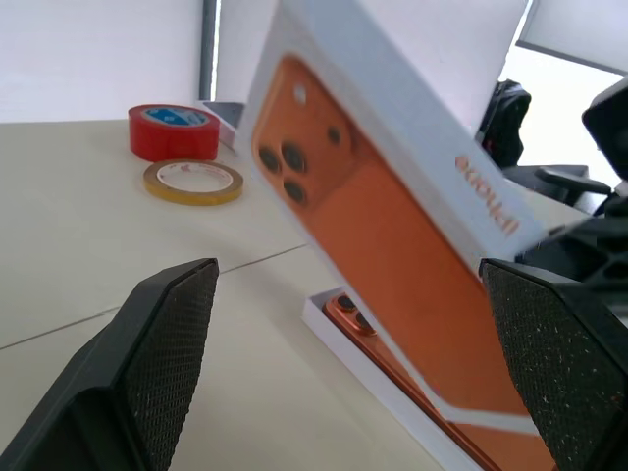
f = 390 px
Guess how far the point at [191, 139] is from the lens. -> 473 mm.
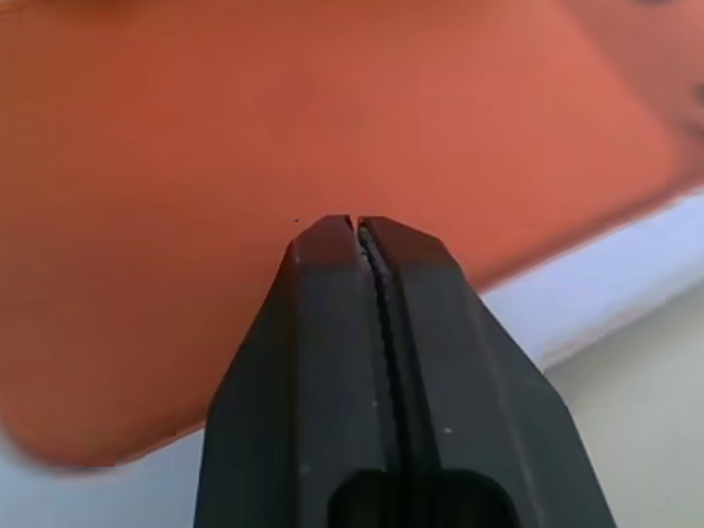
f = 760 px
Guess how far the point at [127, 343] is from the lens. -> 93 mm.
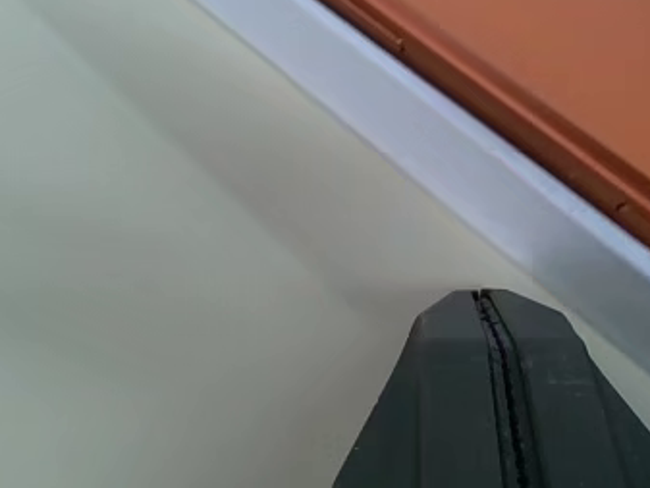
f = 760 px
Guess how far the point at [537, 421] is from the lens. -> 66 mm.
